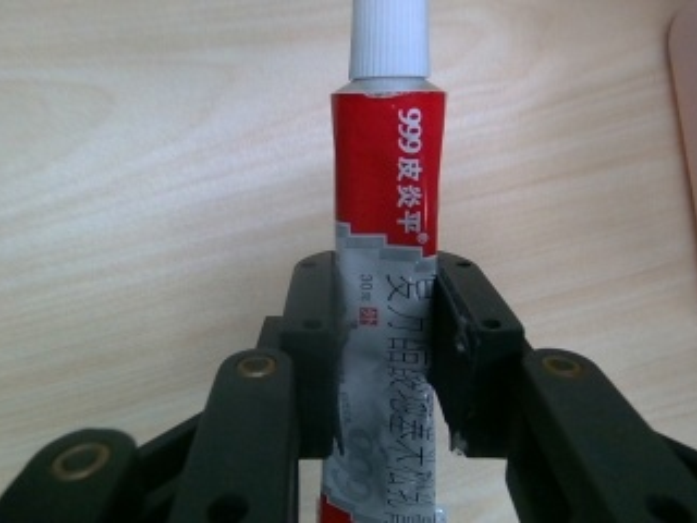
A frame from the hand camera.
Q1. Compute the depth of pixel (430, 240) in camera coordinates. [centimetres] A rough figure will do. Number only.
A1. 9

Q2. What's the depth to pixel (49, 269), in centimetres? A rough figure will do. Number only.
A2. 16

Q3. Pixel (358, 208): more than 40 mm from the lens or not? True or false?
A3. true

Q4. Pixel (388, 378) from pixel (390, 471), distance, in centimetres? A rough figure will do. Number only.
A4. 2

